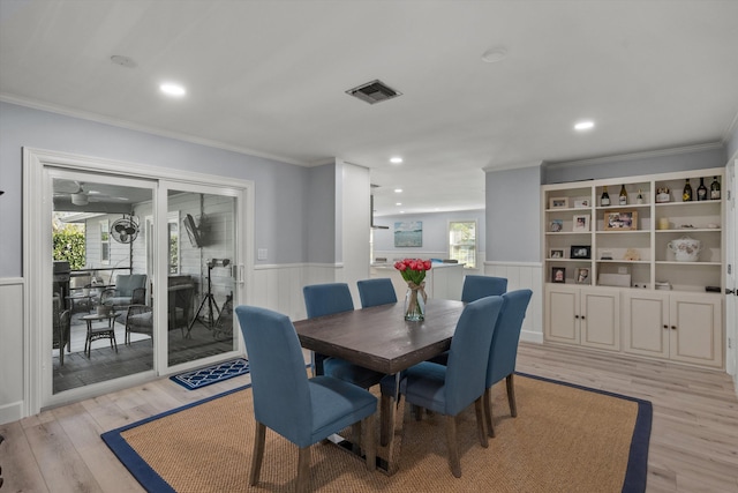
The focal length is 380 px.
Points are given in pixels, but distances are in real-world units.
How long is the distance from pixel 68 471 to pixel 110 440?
311mm

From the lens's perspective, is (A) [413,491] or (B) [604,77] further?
(B) [604,77]

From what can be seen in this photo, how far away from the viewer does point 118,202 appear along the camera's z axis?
3498mm

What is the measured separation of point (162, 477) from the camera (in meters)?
2.13

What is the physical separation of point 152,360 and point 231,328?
0.86 metres

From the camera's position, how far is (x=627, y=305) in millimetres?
4434

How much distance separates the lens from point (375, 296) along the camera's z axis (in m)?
3.69

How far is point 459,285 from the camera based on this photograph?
7.30 metres

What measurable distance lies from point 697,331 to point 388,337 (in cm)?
378

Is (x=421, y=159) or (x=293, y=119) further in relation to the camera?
(x=421, y=159)

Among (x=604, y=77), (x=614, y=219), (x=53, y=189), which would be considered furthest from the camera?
(x=614, y=219)

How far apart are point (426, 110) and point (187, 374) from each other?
3332mm

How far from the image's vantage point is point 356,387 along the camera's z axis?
217 cm

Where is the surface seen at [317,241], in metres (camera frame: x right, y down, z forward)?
(-0.67, -0.06, 4.98)

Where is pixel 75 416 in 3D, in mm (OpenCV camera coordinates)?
(-2201, 1271, 2879)

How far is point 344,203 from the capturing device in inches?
194

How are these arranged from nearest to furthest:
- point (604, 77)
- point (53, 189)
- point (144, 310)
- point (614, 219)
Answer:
1. point (604, 77)
2. point (53, 189)
3. point (144, 310)
4. point (614, 219)

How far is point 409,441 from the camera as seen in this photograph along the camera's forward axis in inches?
99.5

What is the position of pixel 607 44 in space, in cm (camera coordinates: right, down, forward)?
(128, -108, 206)

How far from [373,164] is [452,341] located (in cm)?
341

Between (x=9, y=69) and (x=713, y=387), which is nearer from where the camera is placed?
(x=9, y=69)

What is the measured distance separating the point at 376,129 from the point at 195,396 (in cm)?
284

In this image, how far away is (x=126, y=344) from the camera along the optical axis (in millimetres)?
3809
